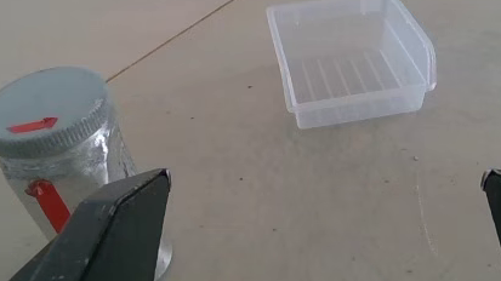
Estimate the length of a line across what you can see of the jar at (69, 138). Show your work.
Physical size ≈ 4.9 cm
Edges: (3, 176), (114, 113)
Size in the image = √((114 − 3)² + (176 − 113)²) = 128 px
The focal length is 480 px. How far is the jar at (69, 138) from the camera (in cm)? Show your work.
Distance from the camera = focal length × physical size / size in the image = 480 × 4.9 / 128 = 18.4 cm
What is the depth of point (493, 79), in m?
0.336
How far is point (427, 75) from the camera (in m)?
0.296
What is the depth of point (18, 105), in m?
0.186
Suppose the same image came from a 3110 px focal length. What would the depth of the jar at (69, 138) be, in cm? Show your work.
Distance from the camera = focal length × physical size / size in the image = 3110 × 4.9 / 128 = 119.1 cm
